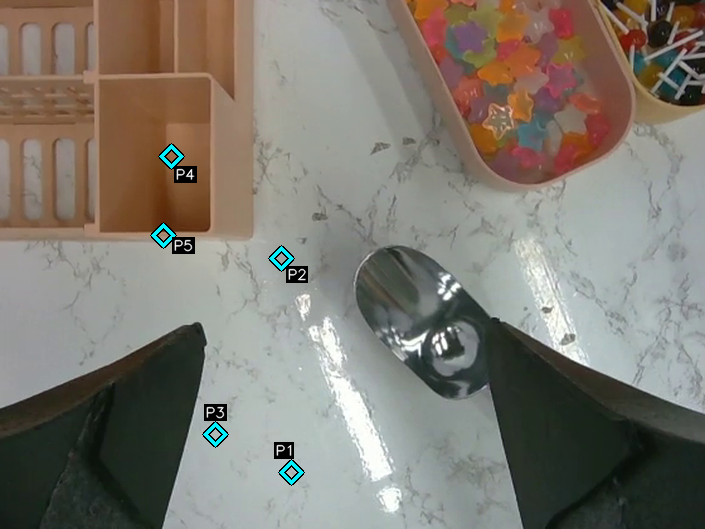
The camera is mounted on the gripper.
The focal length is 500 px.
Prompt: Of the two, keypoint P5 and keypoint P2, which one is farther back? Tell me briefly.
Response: My answer is keypoint P2.

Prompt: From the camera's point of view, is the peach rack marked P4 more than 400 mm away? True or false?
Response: false

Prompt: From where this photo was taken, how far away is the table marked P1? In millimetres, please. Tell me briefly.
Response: 347 mm from the camera.

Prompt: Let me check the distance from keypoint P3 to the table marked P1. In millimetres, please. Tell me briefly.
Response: My estimate is 61 mm.

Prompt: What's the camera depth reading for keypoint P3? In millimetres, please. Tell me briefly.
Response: It's roughly 348 mm from the lens.

